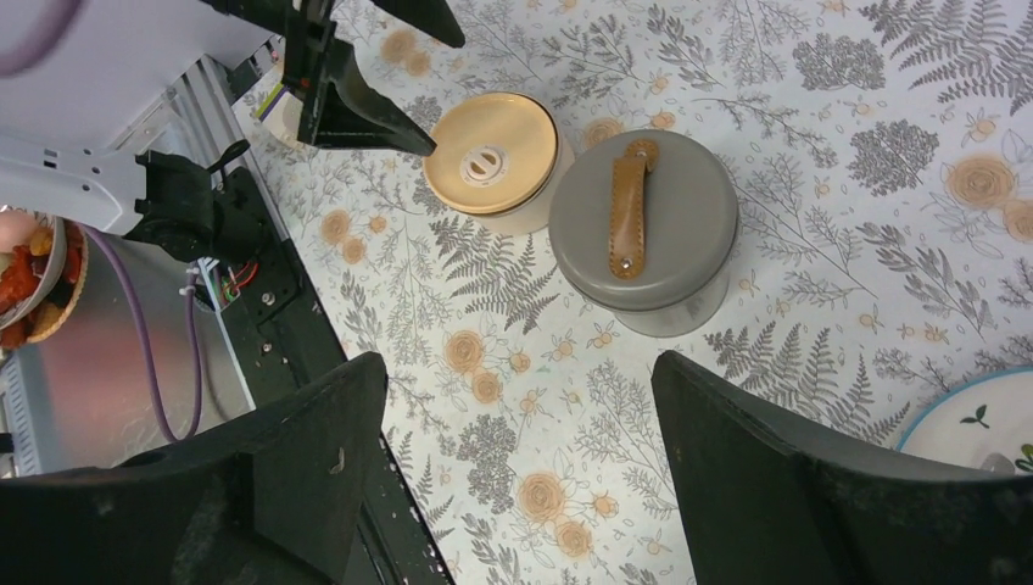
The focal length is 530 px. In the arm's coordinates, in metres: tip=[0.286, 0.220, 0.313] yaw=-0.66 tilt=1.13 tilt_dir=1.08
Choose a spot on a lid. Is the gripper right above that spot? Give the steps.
Lid: at (690, 213)
Going straight down, the gripper lands at: (652, 401)
Error right in the picture: about 0.046 m
Error up in the picture: about 0.093 m
Picture right, in the arm's axes = (cos(yaw), sin(yaw)) = (cos(-0.66), sin(-0.66)) = (0.790, -0.613)
Picture up, in the arm's axes = (-sin(yaw), cos(yaw)) = (0.613, 0.790)
Move = error right * picture right + error up * picture up = 0.046 * (0.790, -0.613) + 0.093 * (0.613, 0.790) = (0.093, 0.045) m
Goal = tip + move = (0.286, 0.220) + (0.093, 0.045) = (0.379, 0.265) m
Length of the move = sqrt(0.093^2 + 0.045^2) = 0.103 m
Lined up (within 0.02 m)? 0.103 >= 0.02, so no
